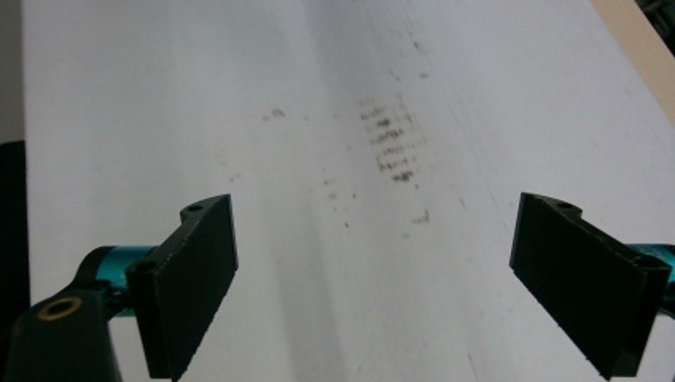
Input: Say the depth of the spot at pixel (x=554, y=249). In centimetres, please. Digits only.
Output: 8.5
Input: Which of the spot at pixel (x=195, y=304) and the spot at pixel (x=180, y=105) is at the greater distance from the camera?
Output: spot at pixel (x=180, y=105)
Input: In this photo, does the spot at pixel (x=543, y=220) lie less than 5.9 centimeters from the point the shot was taken from?
Output: no
Input: Please report the distance between the lens and the spot at pixel (x=64, y=207). In centimetres, please. Digits only.
Output: 21.6
Input: Depth of the spot at pixel (x=449, y=362) from the viewer? In centimetres, please. Digits only.
Output: 21.5
